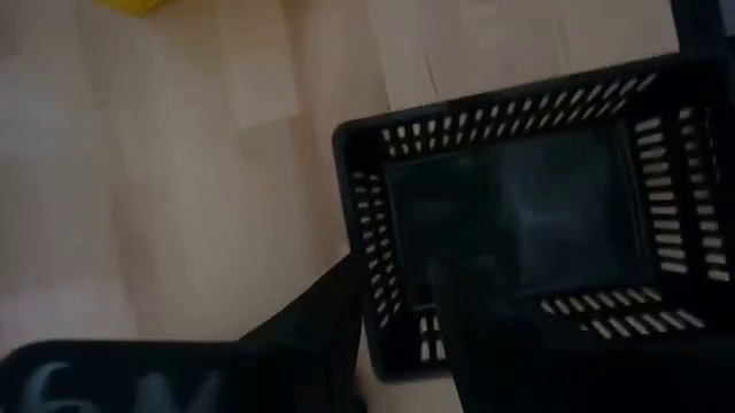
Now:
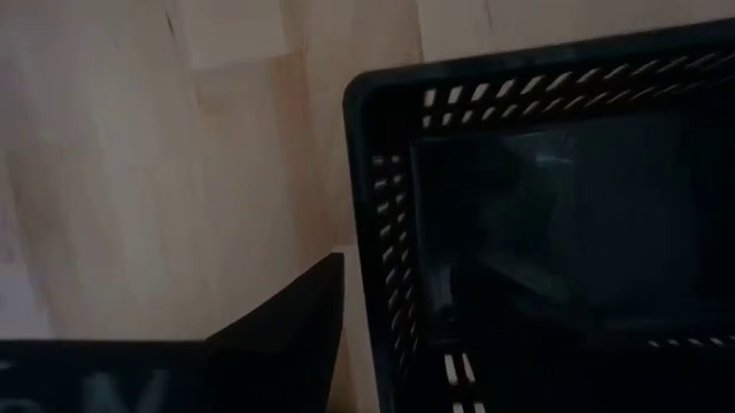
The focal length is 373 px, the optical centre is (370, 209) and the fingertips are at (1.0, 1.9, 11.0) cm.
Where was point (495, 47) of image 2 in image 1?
[438, 98]
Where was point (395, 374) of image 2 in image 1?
[379, 328]
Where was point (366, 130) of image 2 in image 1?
[347, 157]
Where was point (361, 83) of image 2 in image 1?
[341, 128]
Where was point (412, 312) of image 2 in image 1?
[393, 283]
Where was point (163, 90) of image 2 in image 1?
[217, 143]
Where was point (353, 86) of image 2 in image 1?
[337, 131]
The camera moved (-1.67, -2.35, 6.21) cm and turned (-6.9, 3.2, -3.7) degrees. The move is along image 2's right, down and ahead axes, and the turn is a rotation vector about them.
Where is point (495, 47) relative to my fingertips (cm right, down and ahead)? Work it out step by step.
Same point in image 1: (438, 98)
Lens distortion: small
Without the rotation = (438, 98) rotated by (6.9, -3.2, 3.7) degrees = (428, 53)
Parallax in x = 428 - 495 = -67 px
Pixels from centre = 428 - 370 = 58 px
Depth = (focal length · move right - pixels from centre · move ahead) / parallax = (373 · (-1.67) - 58 · 6.21) / (-67) = (-622.91 - 360.18) / (-67) = -983.09 / (-67) = 14.7 cm
Right of the camera = (x - centre x) · depth / focal length = (495 - 370) · 14.7 / 373 = 4.9 cm
Down from the camera = (y - centre y) · depth / focal length = (47 - 209) · 14.7 / 373 = -6.4 cm
Offset = (right, down, depth) - fingertips = (4.9, -6.4, 14.7) - (1.0, 1.9, 11.0) = (3.9, -8.3, 3.7) cm
Would the fingertips close on that exact spot? no
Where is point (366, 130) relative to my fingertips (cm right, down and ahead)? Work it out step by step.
Same point in image 1: (347, 157)
Lens distortion: small
Without the rotation = (347, 157) rotated by (6.9, -3.2, 3.7) degrees = (330, 108)
Parallax in x = 330 - 366 = -36 px
Pixels from centre = 330 - 370 = -40 px
Depth = (focal length · move right - pixels from centre · move ahead) / parallax = (373 · (-1.67) - (-40) · 6.21) / (-36) = (-622.91 - (-248.4)) / (-36) = -374.51 / (-36) = 10.4 cm
Right of the camera = (x - centre x) · depth / focal length = (366 - 370) · 10.4 / 373 = -0.1 cm
Down from the camera = (y - centre y) · depth / focal length = (130 - 209) · 10.4 / 373 = -2.2 cm
Offset = (right, down, depth) - fingertips = (-0.1, -2.2, 10.4) - (1.0, 1.9, 11.0) = (-1.1, -4.1, -0.6) cm
Would the fingertips close on that exact spot? no
